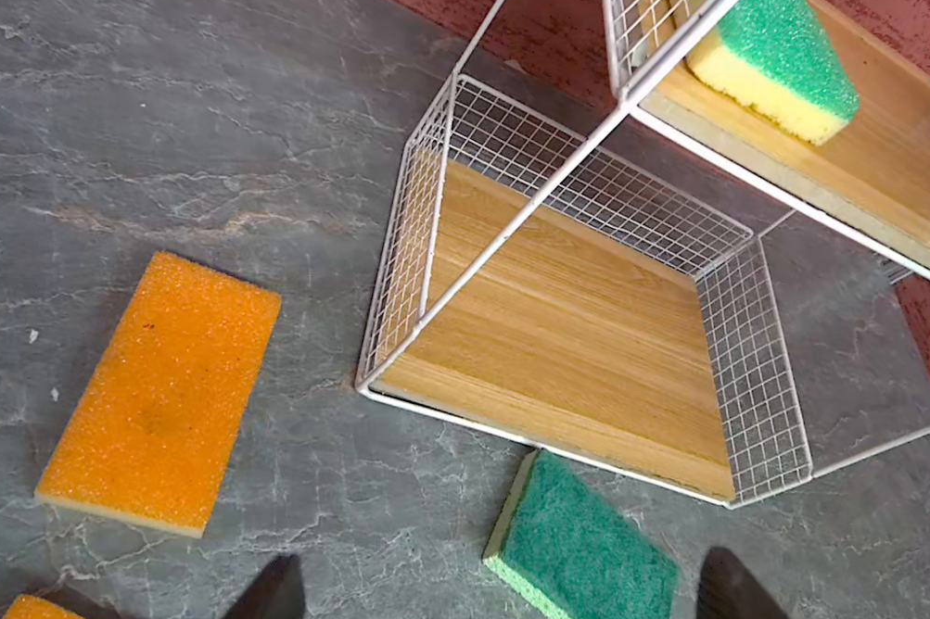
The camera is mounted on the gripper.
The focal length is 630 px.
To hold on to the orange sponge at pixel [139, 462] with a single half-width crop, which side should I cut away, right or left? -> right
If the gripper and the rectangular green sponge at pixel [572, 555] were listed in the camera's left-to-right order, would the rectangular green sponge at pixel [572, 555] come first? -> no
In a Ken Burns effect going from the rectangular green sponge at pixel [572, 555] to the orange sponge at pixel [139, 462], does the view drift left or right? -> left
